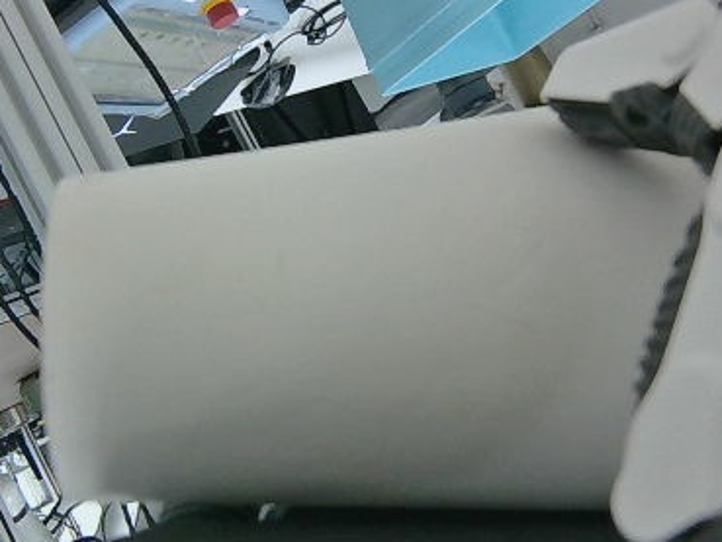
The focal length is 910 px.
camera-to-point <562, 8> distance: 1076 mm
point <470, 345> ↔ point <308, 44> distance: 1207 mm
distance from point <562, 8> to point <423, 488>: 1043 mm
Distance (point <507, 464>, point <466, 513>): 9 mm
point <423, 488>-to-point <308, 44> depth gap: 1153 mm
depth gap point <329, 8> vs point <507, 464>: 1051 mm
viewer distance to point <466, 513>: 117 mm
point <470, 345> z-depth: 113 mm
